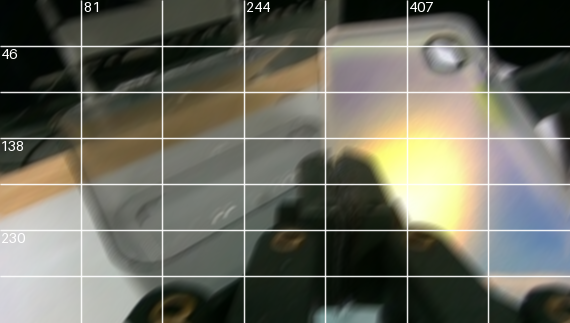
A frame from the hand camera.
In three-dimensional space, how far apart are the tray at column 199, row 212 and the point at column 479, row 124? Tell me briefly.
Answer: Looks like 0.24 meters.
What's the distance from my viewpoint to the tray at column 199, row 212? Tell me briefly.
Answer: Somewhere near 0.31 meters.
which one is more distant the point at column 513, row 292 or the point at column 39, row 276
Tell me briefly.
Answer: It's the point at column 39, row 276.
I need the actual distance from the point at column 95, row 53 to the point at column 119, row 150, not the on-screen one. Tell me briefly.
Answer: Roughly 1.45 meters.
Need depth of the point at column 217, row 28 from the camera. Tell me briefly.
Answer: The depth is 2.21 meters.
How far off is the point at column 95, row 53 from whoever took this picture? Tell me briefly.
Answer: About 1.52 meters from the camera.
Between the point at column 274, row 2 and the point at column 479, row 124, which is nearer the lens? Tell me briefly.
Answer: The point at column 479, row 124 is in front.
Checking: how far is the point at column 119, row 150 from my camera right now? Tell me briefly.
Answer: It's about 0.31 meters away.
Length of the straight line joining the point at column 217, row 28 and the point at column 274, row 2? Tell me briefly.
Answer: Looks like 0.42 meters.
